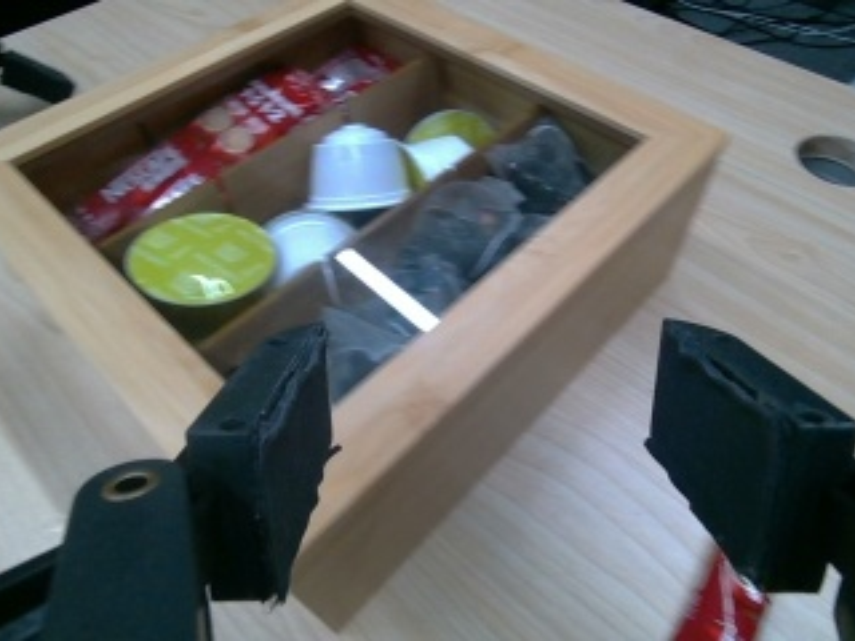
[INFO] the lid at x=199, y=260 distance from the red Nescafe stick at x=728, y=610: 22.8 cm
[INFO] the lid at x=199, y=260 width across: 5.3 cm
